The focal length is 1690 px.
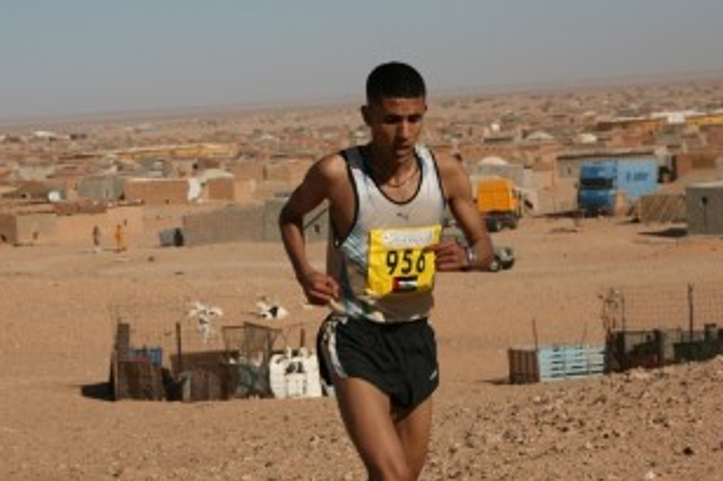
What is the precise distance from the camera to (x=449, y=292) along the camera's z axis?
36895 millimetres

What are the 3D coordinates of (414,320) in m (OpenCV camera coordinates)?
(0.18, 0.28, 5.85)

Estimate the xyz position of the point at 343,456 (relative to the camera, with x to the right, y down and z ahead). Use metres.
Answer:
(-0.12, 1.46, 11.40)

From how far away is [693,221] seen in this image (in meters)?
47.2

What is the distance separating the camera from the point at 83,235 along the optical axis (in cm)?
5371

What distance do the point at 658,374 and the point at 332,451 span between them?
2.92 meters

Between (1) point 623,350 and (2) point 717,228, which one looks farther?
(2) point 717,228

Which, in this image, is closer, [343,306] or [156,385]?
[343,306]

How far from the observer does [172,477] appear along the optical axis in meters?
11.6

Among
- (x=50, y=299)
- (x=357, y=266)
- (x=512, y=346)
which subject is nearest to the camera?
(x=357, y=266)

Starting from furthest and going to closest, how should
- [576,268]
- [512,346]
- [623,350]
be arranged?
[576,268] > [512,346] > [623,350]

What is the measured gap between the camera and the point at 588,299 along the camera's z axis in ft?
114

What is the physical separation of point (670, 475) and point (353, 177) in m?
3.93

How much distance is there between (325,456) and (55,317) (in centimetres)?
2234

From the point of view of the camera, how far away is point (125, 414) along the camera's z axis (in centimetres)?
2169

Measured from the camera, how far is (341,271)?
229 inches

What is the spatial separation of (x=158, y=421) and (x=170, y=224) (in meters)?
39.4

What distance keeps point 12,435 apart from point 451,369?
820 centimetres

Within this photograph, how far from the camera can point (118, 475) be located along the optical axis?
13131 mm

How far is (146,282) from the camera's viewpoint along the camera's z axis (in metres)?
38.7

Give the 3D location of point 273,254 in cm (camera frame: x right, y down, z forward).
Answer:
(-249, 40, 4775)

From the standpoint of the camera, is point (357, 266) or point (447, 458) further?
point (447, 458)

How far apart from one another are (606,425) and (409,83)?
5.38m
